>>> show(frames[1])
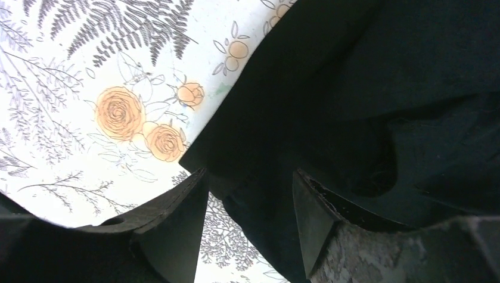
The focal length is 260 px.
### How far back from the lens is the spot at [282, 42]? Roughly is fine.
16 cm

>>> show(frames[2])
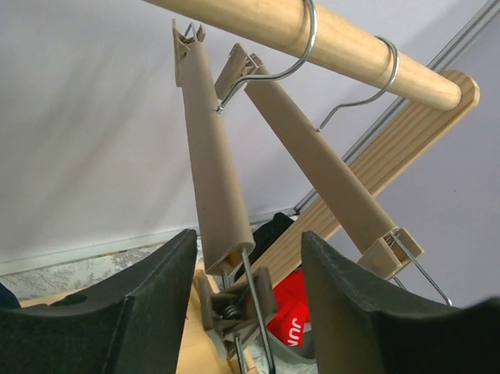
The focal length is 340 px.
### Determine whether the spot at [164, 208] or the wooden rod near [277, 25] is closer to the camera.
the wooden rod near [277, 25]

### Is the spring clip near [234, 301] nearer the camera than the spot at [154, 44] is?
yes

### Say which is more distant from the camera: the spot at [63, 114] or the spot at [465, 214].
the spot at [465, 214]

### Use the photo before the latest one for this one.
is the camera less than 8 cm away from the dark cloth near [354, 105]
no

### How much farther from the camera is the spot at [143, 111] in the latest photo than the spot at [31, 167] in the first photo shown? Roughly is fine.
27 cm

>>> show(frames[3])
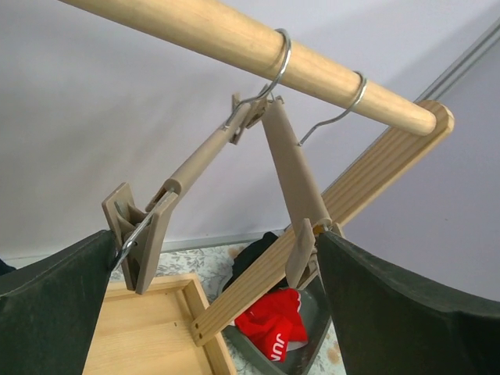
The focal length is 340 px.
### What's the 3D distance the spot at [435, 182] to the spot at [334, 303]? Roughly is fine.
91 cm

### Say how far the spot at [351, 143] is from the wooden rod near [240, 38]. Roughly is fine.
80 cm

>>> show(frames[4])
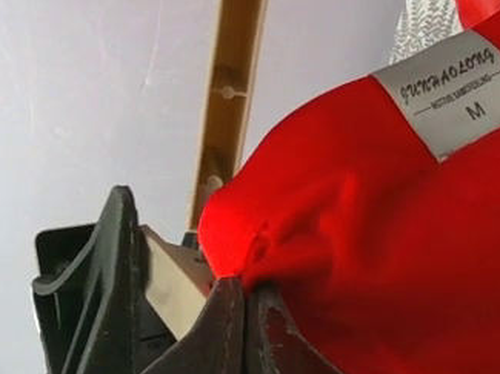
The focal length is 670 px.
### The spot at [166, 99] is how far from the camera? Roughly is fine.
65 cm

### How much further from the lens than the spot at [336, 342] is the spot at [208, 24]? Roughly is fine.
49 cm

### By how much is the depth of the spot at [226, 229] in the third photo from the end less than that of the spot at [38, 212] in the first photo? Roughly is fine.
6 cm

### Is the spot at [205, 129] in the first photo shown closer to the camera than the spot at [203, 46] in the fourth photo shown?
yes

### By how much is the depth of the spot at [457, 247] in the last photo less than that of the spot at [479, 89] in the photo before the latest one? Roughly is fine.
72 cm

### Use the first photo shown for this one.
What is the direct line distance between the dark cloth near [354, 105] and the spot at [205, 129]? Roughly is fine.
10 cm

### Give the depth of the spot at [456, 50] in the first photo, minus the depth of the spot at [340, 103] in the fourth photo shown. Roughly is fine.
-4 cm

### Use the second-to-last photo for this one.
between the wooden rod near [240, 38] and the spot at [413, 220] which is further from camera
the spot at [413, 220]

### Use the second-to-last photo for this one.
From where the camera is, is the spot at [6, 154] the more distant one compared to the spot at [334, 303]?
yes

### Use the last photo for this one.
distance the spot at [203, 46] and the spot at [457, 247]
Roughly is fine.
52 cm

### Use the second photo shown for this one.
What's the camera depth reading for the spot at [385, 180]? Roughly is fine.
39 cm

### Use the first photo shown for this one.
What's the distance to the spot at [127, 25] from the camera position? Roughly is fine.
18 cm

